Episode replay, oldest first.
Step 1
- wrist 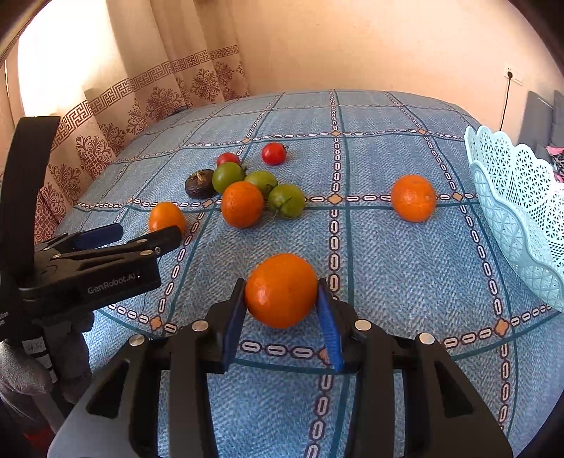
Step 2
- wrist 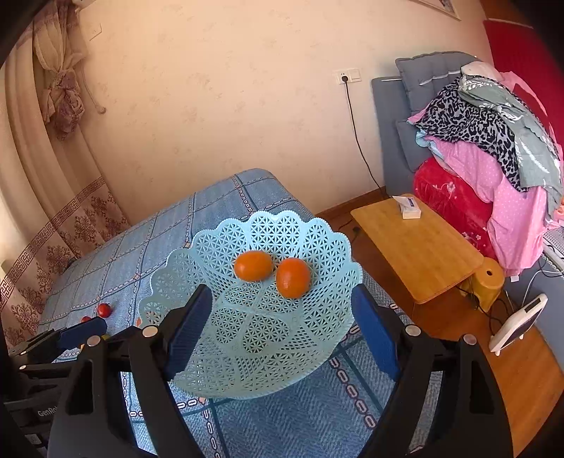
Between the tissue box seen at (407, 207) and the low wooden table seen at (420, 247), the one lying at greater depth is the tissue box.
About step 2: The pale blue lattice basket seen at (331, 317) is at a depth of 16.7 cm.
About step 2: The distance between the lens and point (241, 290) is 24.3 cm.
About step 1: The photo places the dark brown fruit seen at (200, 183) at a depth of 20.8 cm.
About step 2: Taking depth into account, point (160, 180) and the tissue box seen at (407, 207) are 126.8 cm apart.
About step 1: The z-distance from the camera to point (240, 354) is 11.6 cm.
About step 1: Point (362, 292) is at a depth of 12.8 cm.
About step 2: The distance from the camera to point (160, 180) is 105.2 cm.
